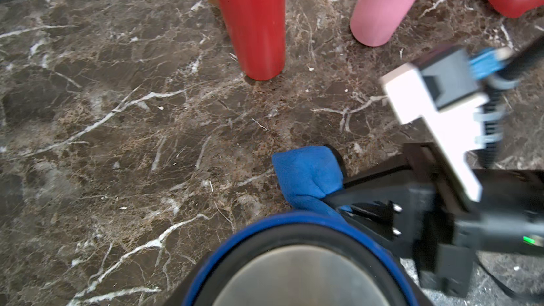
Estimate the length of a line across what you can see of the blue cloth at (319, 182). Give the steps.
True span ≈ 5.6 cm
Opposite edges: (278, 181), (342, 183)
Span in the image = sqrt((342 - 278)^2 + (183 - 181)^2) = 64 px
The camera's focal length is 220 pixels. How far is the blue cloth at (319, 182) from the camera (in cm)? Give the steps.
Depth = focal length * true span / span in the image = 220 * 5.6 / 64 = 19.2 cm
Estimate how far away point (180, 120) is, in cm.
28.8
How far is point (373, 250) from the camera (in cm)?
6.8
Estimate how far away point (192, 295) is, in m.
0.06
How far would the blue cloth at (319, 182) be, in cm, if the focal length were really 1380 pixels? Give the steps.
Depth = focal length * true span / span in the image = 1380 * 5.6 / 64 = 120.7 cm
